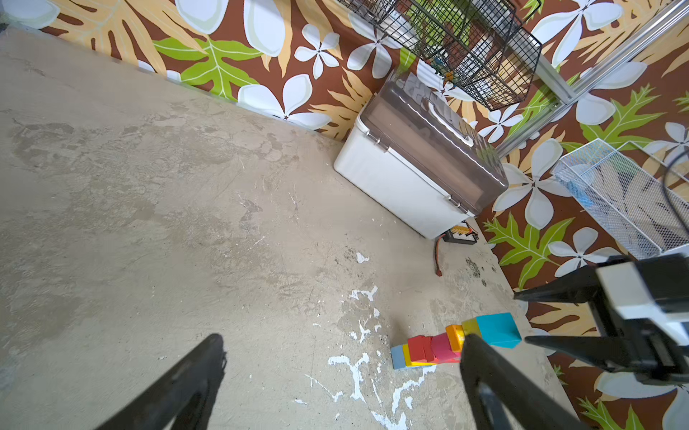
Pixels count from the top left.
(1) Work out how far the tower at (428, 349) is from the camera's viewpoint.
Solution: 33.9 centimetres
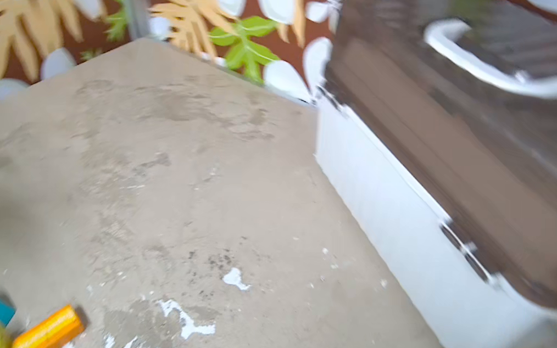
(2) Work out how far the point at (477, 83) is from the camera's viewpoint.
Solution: 28.1 centimetres
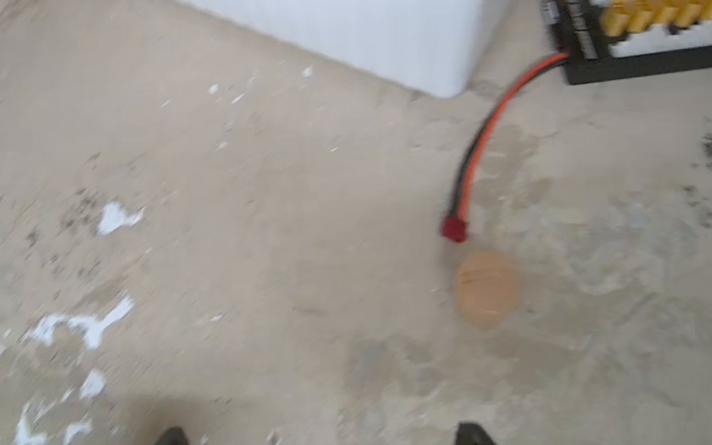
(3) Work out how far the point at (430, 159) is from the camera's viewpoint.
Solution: 29.7 centimetres
